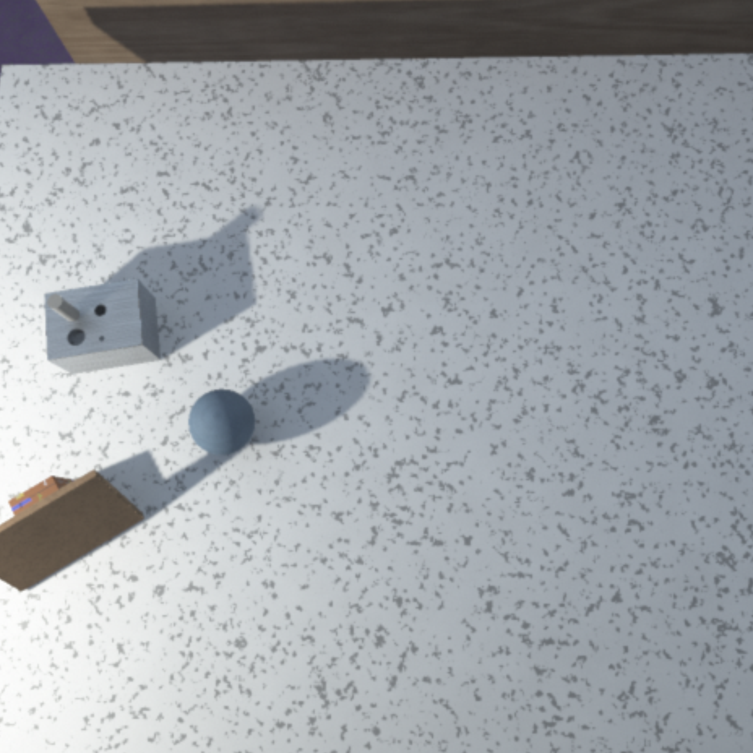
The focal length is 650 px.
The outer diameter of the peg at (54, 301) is 1.5 cm.
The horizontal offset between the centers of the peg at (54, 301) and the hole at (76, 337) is 2.5 cm.
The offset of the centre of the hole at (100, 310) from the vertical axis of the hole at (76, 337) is 3.6 cm.
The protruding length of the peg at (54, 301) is 4.0 cm.
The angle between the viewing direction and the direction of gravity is 14 degrees.
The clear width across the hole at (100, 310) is 1.3 cm.
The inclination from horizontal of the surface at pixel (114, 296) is 0 degrees.
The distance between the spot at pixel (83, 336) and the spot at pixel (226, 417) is 18.3 cm.
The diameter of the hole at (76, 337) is 1.9 cm.
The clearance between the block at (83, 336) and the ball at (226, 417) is 7.5 cm.
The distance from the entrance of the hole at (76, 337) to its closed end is 1.4 cm.
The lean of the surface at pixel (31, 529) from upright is 30 degrees.
